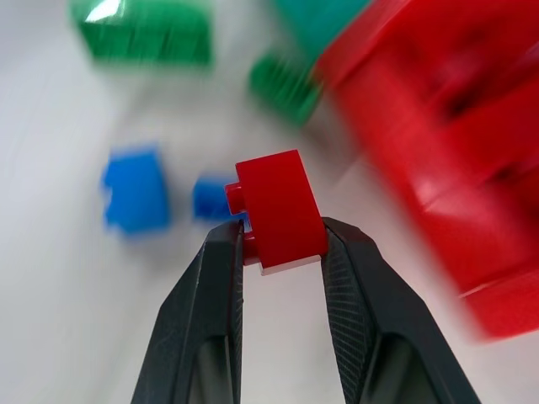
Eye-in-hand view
[request] For this image, determine the depth of the red block at column 280, row 213.
[reply] 0.091m
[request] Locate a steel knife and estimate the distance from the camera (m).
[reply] I don't see any steel knife in this image.
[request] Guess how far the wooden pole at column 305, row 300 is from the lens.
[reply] I don't see any wooden pole in this image.
